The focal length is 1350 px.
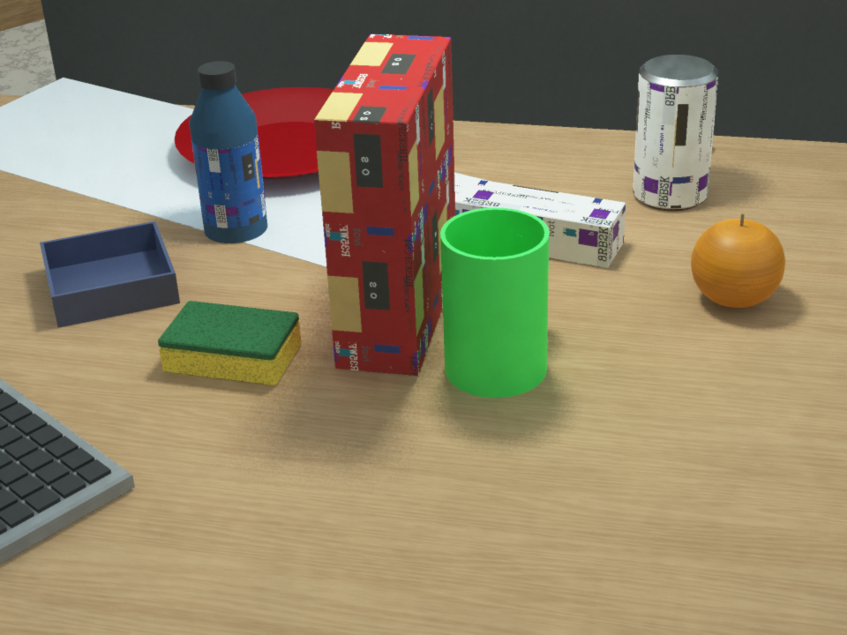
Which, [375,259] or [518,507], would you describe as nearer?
[518,507]

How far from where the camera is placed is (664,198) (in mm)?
1169

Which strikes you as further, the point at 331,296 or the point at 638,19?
the point at 638,19

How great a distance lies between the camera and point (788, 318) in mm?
1024

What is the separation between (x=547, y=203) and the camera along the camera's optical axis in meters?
1.113

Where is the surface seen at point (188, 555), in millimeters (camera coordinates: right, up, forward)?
(-144, -145, 822)

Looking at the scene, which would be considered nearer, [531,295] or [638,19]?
[531,295]

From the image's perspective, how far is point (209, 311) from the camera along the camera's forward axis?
1007 mm

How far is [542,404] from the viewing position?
3.088ft

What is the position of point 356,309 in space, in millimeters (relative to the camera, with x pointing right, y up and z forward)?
(-47, 6, 954)

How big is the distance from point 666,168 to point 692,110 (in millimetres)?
56

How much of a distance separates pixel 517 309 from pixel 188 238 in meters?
0.374

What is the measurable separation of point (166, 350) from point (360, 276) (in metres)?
0.158

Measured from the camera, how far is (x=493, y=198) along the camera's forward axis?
1124 mm

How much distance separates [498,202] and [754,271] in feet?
0.744

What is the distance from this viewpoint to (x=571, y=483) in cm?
86.6

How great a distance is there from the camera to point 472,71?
1.652m
